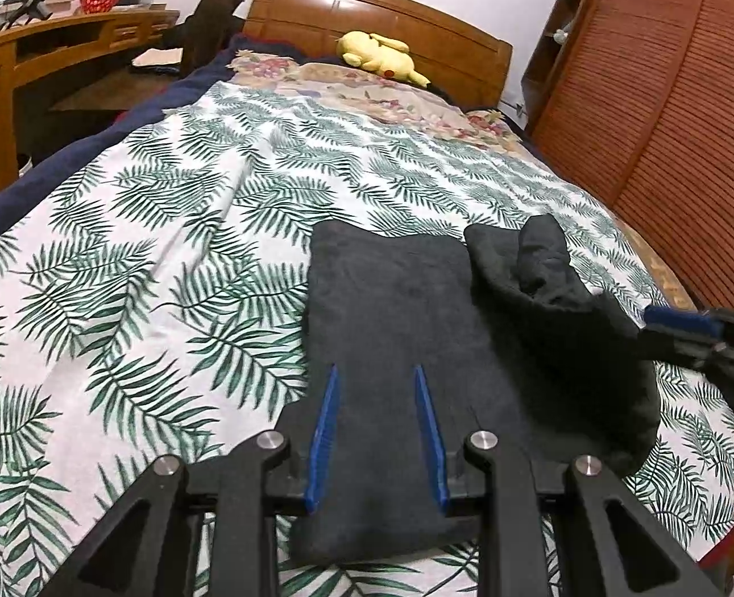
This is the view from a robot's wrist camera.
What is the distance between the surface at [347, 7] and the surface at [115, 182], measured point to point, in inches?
64.0 in
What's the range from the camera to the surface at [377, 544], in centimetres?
14.5 cm
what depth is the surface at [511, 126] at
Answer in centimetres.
152.8 cm
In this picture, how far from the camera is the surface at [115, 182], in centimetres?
36.3 cm
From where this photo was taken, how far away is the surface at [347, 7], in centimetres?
130.6 cm
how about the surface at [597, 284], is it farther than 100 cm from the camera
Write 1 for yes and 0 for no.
0
